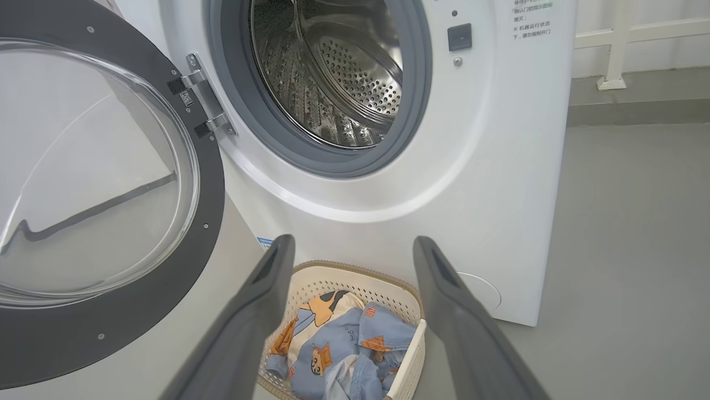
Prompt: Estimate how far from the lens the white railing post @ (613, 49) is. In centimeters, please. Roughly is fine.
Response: 82 centimetres

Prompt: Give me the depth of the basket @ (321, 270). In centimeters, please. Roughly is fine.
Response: 55 centimetres

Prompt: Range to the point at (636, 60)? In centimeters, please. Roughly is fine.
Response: 87 centimetres

